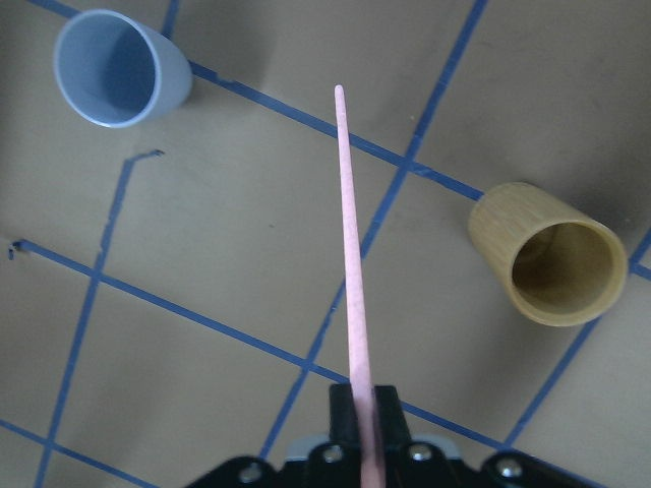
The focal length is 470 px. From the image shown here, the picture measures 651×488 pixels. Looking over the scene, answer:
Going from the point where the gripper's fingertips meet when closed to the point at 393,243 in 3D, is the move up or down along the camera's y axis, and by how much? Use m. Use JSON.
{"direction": "up", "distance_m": 0.057}

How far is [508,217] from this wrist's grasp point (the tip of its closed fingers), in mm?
274

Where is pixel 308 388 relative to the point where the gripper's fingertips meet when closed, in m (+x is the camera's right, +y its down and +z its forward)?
(-0.036, 0.102, 0.354)

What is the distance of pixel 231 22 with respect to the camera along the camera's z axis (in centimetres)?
41.3

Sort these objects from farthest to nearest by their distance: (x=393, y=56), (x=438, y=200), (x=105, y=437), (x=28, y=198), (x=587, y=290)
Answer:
(x=105, y=437), (x=28, y=198), (x=438, y=200), (x=393, y=56), (x=587, y=290)

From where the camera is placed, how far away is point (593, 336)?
470 mm

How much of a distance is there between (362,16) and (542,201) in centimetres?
21.7

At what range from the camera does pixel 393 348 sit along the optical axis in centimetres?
49.1

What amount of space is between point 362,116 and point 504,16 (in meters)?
0.143

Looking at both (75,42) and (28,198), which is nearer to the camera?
(75,42)

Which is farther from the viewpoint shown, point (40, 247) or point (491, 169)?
point (40, 247)

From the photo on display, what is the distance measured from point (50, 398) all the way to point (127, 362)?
113 millimetres

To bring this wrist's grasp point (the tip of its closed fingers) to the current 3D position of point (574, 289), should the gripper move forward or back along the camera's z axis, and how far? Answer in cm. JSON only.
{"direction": "forward", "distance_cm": 21.7}

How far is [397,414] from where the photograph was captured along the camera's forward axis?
0.445 ft

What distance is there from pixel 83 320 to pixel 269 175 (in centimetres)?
26.6

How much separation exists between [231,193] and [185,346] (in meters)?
0.180

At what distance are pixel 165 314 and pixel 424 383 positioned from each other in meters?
0.286

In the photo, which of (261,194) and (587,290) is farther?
(261,194)

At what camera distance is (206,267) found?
0.482 metres

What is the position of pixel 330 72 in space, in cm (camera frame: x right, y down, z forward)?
(-0.1, -15.0, 41.8)

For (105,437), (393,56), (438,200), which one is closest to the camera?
(393,56)

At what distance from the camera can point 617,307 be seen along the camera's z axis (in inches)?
18.08

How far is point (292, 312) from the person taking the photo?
48.9cm

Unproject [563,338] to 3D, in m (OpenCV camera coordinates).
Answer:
(0.233, 0.098, 0.473)

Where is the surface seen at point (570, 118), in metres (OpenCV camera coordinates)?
(0.210, -0.108, 0.414)

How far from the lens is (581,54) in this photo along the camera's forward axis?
1.308 ft

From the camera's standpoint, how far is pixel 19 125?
45.5 cm
